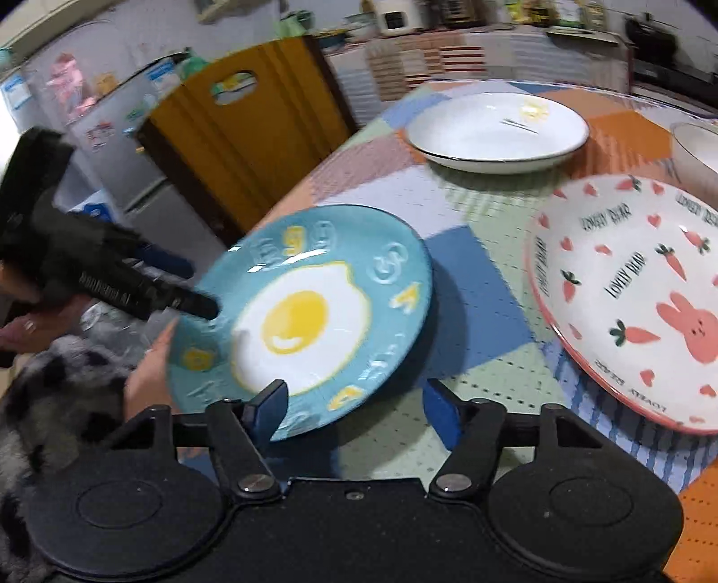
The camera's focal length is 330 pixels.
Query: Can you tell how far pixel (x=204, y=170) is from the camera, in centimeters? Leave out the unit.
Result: 47.6
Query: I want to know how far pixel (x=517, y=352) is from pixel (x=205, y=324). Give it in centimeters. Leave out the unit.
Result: 23.7
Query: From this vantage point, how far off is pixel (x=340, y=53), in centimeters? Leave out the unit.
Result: 124.3
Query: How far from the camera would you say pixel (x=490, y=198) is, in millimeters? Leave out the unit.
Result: 270
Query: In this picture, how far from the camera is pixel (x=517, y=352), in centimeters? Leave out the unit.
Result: 18.0
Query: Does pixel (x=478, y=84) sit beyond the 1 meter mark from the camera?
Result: no
